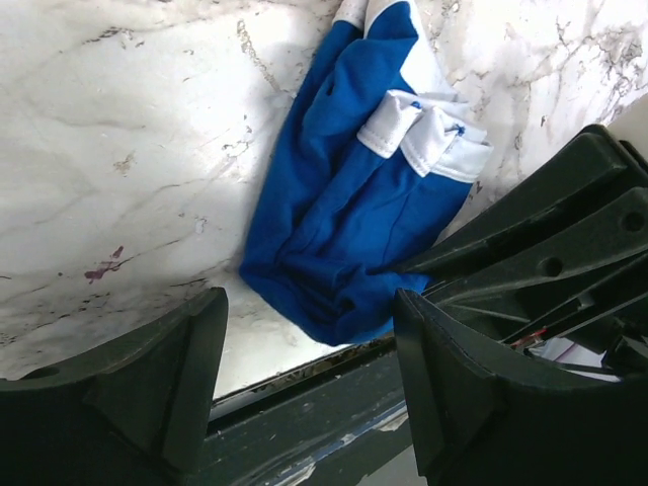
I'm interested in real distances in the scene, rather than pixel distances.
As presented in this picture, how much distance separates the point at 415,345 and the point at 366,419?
0.196 meters

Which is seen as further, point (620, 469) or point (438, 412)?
point (438, 412)

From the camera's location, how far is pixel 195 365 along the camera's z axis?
0.113 metres

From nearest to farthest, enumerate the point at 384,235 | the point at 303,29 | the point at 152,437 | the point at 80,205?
1. the point at 152,437
2. the point at 80,205
3. the point at 303,29
4. the point at 384,235

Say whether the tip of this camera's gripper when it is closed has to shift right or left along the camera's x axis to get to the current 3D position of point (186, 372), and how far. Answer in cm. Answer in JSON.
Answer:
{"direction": "left", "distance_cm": 3.1}

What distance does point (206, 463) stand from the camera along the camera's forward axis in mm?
196

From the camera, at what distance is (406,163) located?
163mm

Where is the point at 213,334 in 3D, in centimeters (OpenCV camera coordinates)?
(-3.8, 2.8, 13.0)

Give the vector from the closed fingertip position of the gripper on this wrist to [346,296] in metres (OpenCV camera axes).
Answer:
(0.014, 0.000, 0.008)

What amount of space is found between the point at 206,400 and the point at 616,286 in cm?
17.8

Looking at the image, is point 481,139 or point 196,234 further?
point 481,139

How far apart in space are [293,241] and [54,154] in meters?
0.084

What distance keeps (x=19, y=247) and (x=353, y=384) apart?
20.1 cm

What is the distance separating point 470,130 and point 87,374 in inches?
6.62

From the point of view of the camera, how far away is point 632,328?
0.255m

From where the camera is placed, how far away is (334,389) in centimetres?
24.6

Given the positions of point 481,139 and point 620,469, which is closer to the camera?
point 620,469

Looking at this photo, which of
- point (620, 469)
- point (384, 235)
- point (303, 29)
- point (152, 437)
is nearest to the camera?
point (620, 469)

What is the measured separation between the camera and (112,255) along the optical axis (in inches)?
5.02

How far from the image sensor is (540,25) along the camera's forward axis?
9.21 inches

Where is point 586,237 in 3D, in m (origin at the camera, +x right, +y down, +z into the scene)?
(0.103, -0.004, 0.157)

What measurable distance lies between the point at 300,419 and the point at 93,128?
7.46 inches

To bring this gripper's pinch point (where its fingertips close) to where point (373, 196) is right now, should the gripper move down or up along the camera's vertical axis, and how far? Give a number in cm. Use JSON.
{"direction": "up", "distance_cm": 4.0}

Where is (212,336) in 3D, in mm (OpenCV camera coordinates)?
(-37, 29, 129)

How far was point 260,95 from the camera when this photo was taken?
13.9 centimetres

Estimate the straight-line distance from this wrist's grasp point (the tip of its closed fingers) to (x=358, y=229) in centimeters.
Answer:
4.1

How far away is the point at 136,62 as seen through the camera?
111mm
